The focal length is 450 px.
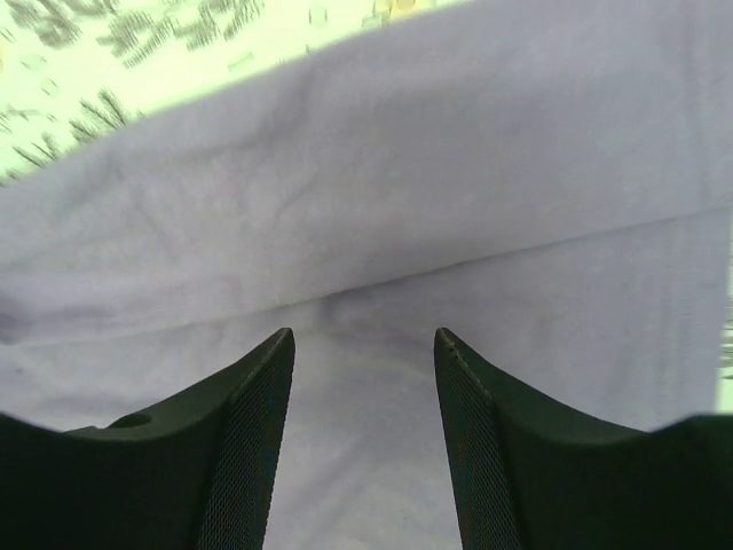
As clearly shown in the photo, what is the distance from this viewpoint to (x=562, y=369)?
17.6 cm

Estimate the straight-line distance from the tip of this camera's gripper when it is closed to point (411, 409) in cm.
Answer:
6.0

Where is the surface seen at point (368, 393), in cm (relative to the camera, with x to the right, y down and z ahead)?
(0.1, 4.9, 19.5)

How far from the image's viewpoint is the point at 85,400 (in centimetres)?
22.6

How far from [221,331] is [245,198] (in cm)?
6.1

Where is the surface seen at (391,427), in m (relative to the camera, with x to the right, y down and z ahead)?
(0.011, 0.065, 0.197)

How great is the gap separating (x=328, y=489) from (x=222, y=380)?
138 mm

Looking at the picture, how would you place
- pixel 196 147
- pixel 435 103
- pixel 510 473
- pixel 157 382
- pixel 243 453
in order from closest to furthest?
pixel 510 473 < pixel 243 453 < pixel 435 103 < pixel 196 147 < pixel 157 382

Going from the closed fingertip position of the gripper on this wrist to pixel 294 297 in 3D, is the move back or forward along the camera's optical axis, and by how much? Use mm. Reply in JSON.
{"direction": "forward", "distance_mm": 42}

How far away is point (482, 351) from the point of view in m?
0.181

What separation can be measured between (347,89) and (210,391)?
0.124 metres

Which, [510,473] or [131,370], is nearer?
[510,473]

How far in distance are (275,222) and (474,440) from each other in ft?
0.409

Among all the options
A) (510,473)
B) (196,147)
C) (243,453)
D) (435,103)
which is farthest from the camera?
(196,147)

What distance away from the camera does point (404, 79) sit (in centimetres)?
16.3

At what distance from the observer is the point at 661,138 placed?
0.498 feet

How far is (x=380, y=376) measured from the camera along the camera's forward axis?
19.2 centimetres

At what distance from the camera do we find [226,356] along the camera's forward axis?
0.204 meters

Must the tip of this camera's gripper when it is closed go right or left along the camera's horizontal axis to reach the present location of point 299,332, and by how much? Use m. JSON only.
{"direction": "left", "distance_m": 0.028}

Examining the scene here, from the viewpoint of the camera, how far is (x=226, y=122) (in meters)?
0.180

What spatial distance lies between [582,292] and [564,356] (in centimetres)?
2.6

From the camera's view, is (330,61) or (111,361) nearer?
(330,61)

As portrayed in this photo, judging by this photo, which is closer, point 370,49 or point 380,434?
point 370,49

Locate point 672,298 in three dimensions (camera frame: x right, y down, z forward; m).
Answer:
(0.112, 0.007, 0.163)

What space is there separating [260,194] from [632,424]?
17.5 cm

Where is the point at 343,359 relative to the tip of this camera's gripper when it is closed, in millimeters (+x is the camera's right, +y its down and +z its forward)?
(-9, 15, 44)

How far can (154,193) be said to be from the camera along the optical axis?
0.193 metres
